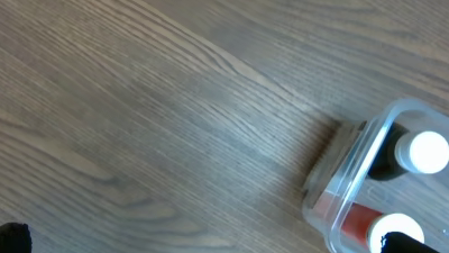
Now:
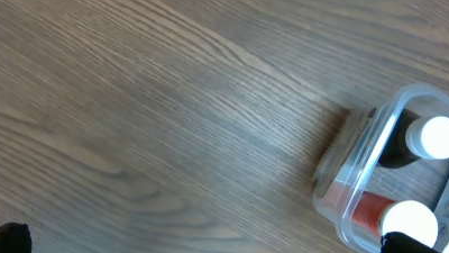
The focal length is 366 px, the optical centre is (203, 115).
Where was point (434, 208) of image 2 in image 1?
[421, 221]
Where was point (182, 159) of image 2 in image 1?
[174, 166]
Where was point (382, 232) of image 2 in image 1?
[370, 242]
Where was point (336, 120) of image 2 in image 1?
[327, 132]
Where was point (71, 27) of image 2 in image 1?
[66, 32]
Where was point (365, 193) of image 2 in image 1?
[354, 205]
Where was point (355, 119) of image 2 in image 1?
[346, 131]
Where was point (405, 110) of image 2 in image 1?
[395, 124]
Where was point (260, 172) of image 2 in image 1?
[251, 181]
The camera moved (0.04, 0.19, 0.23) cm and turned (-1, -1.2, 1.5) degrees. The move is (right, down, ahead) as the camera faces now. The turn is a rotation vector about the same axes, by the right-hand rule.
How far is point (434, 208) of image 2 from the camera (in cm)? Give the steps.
Same point in image 1: (421, 221)
Lens distortion: small
Without the rotation = (421, 221) rotated by (1, 1.2, -1.5) degrees = (433, 210)
Shift in y = 210 − 208 = 2 px, too small to triangulate
Estimated depth ≈ 36.2 cm
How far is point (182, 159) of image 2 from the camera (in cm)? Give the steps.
Same point in image 1: (174, 166)
Lens distortion: small
Without the rotation = (174, 166) rotated by (1, 1.2, -1.5) degrees = (183, 160)
Shift in x = 183 − 182 = 1 px, too small to triangulate
Estimated depth ≈ 35.2 cm
